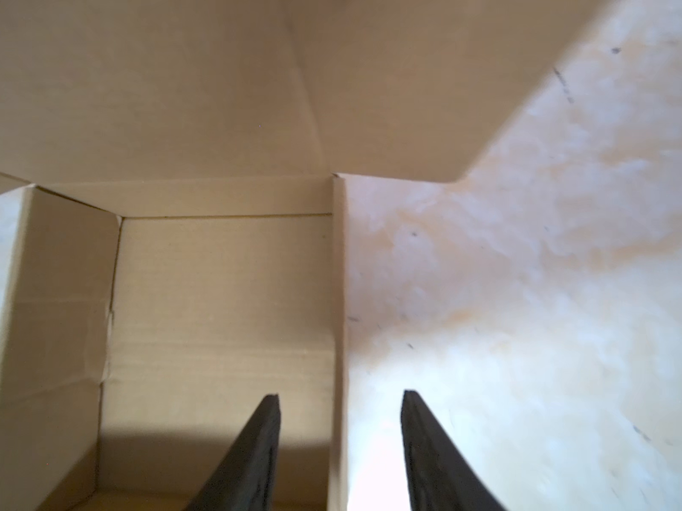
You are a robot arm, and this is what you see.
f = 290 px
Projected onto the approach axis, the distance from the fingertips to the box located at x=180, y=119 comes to 0.03 m.
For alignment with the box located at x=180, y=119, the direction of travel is left.
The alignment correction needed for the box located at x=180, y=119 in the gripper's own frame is 0.05 m left and 0.08 m up.
